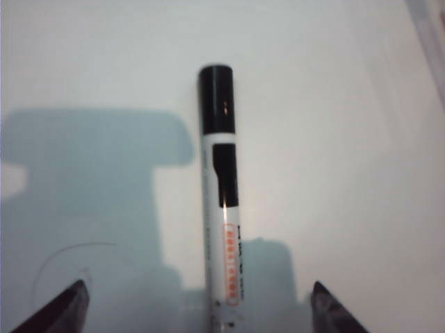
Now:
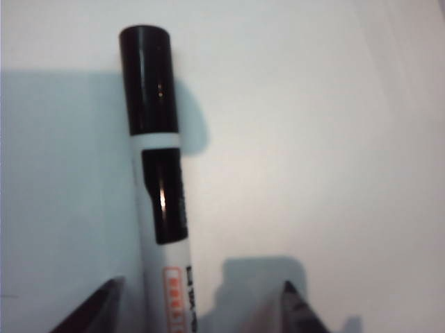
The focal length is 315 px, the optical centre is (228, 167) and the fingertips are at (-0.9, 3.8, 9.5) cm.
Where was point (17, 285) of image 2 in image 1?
[115, 236]
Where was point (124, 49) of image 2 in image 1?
[202, 80]
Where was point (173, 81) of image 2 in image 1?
[233, 100]
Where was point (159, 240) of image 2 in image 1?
[221, 205]
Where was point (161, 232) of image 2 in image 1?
[222, 199]
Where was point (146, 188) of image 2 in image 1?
[214, 169]
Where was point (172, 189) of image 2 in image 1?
[229, 172]
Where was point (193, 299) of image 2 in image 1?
[240, 249]
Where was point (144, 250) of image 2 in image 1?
[209, 211]
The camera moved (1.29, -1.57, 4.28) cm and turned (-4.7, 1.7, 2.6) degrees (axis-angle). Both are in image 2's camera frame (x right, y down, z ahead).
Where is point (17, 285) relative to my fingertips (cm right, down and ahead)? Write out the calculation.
Match in image 1: (115, 236)
Lens distortion: small
Without the rotation = (115, 236) rotated by (4.7, -1.7, -2.6) degrees = (109, 215)
Shift in x = 109 - 17 = 92 px
Pixels from centre = 109 - 228 = -119 px
Depth = (focal length * move right - pixels from centre * move ahead) / shift = (315 * 1.29 - (-119) * 4.28) / 92 = (406.35 - (-509.32)) / 92 = 915.67 / 92 = 10.0 cm
Right of the camera = (x - centre x) * depth / focal length = (17 - 228) * 10.0 / 315 = -6.7 cm
Down from the camera = (y - centre y) * depth / focal length = (285 - 167) * 10.0 / 315 = 3.7 cm
Offset = (right, down, depth) - fingertips = (-6.7, 3.7, 10.0) - (-0.9, 3.8, 9.5) = (-5.8, -0.1, 0.5) cm
Between the fingers? no
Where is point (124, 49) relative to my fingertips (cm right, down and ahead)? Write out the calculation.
Match in image 1: (202, 80)
Lens distortion: small
Without the rotation = (202, 80) rotated by (4.7, -1.7, -2.6) degrees = (187, 53)
Shift in x = 187 - 124 = 63 px
Pixels from centre = 187 - 228 = -41 px
Depth = (focal length * move right - pixels from centre * move ahead) / shift = (315 * 1.29 - (-41) * 4.28) / 63 = (406.35 - (-175.48)) / 63 = 581.83 / 63 = 9.2 cm
Right of the camera = (x - centre x) * depth / focal length = (124 - 228) * 9.2 / 315 = -3.0 cm
Down from the camera = (y - centre y) * depth / focal length = (49 - 167) * 9.2 / 315 = -3.4 cm
Offset = (right, down, depth) - fingertips = (-3.0, -3.4, 9.2) - (-0.9, 3.8, 9.5) = (-2.1, -7.2, -0.3) cm
Between the fingers? no
